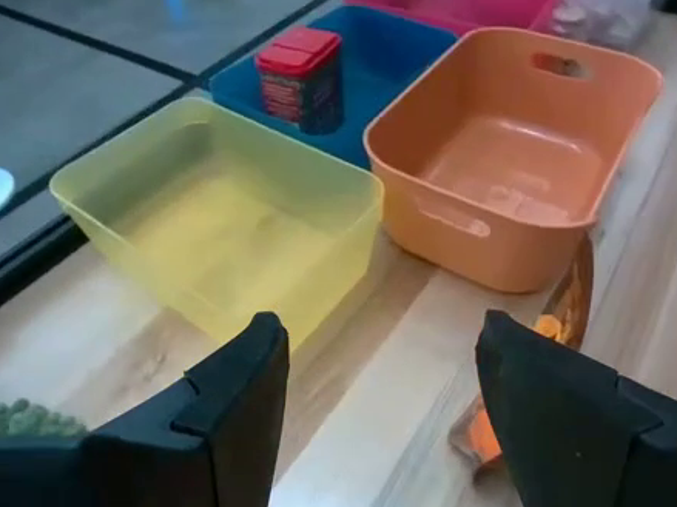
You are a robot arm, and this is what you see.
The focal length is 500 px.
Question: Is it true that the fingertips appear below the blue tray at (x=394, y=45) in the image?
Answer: Yes.

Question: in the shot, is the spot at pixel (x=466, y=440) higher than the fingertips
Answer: No.

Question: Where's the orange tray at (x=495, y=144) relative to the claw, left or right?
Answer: My answer: right.

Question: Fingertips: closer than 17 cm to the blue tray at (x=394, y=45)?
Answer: No

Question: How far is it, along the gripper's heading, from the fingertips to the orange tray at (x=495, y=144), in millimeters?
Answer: 336 mm in the pointing direction.

